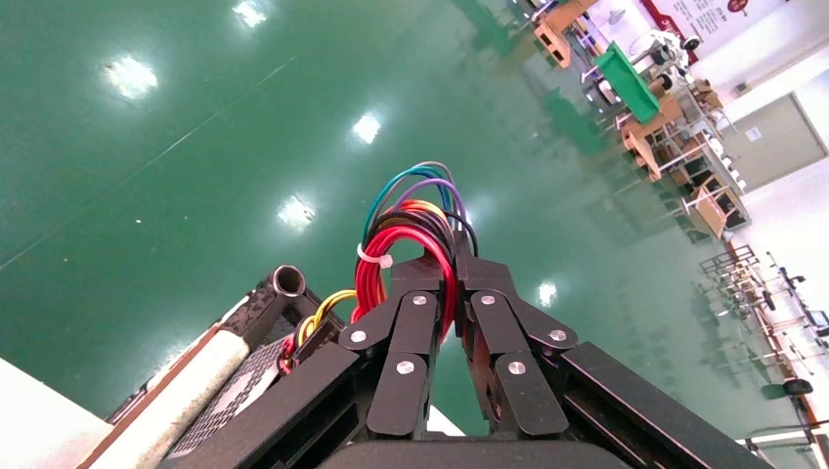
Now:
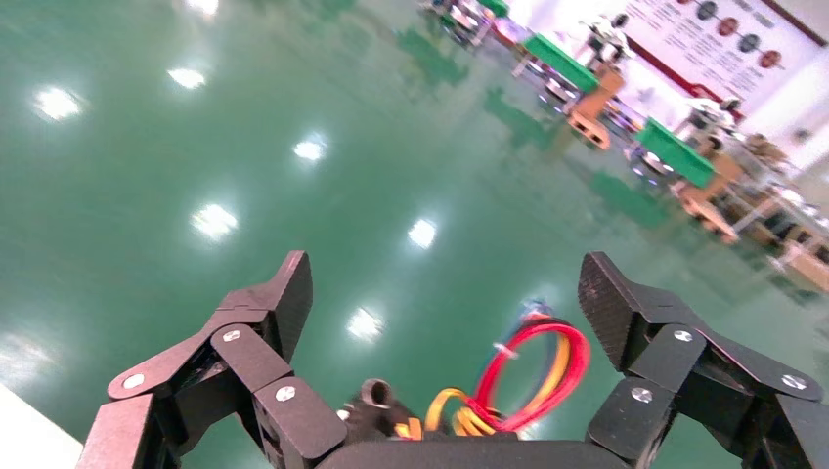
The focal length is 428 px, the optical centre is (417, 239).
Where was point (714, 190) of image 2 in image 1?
[652, 128]
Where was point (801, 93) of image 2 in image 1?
[753, 45]
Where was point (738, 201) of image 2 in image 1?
[670, 143]
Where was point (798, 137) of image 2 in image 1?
[737, 89]
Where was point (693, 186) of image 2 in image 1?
[636, 121]
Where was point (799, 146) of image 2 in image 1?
[736, 98]
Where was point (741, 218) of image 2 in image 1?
[668, 159]
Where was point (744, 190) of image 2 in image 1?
[678, 132]
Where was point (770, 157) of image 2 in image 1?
[709, 105]
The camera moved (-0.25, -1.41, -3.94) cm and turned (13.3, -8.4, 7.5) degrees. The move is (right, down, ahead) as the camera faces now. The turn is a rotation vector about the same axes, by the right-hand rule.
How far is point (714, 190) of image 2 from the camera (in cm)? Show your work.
Match in image 1: (652, 128)
Lens distortion: small
Without the rotation = (652, 128) rotated by (-13.3, 8.4, -7.5) degrees = (717, 189)
Shift in x = 717 - 714 = 3 px, too small to triangulate
Depth by eye ≈ 349.4 cm
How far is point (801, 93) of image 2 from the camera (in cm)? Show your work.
Match in image 1: (753, 45)
Lens distortion: small
Without the rotation = (753, 45) rotated by (-13.3, 8.4, -7.5) degrees = (805, 92)
Shift in x = 805 - 801 = 4 px, too small to triangulate
Depth by eye ≈ 371.9 cm
